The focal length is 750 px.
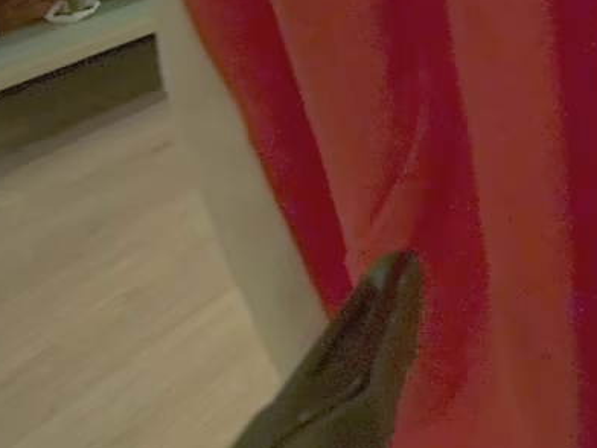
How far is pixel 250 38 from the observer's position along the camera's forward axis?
137mm

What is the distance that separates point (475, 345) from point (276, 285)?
0.126 feet

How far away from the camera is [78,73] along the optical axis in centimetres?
191.9

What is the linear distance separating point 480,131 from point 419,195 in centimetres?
1.6

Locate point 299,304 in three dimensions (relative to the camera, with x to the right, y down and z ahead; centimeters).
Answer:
(0.1, 1.5, 14.8)

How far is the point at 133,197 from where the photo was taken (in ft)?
4.398

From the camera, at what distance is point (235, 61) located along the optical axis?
140 millimetres

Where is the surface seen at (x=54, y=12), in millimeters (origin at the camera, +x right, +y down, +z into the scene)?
(-436, -398, 1601)

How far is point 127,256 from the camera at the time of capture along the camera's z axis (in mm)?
1195

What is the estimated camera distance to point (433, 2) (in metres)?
0.121

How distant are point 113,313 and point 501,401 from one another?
3.219ft

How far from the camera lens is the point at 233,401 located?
887 mm

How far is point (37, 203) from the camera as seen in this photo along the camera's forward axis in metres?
1.397

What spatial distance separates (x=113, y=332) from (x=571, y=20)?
3.234ft

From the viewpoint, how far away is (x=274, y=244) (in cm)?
15.0

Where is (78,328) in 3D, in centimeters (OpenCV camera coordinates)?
(-25.1, 12.3, 107.5)
